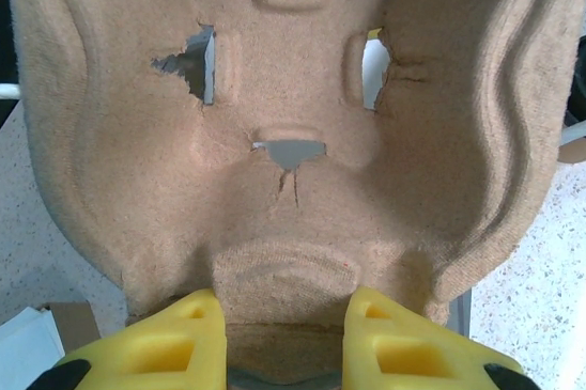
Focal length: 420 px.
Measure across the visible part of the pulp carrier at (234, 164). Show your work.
Physical span ≈ 10.3 cm
Edges: (32, 164), (556, 164)
Apparent span = 556 - 32 = 524 px
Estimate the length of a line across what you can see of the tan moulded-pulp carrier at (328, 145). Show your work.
Physical span ≈ 10.2 cm
Edges: (30, 145), (557, 145)
Apparent span = 557 - 30 = 527 px
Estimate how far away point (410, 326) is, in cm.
7.3
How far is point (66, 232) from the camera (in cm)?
8.7
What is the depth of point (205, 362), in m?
0.063
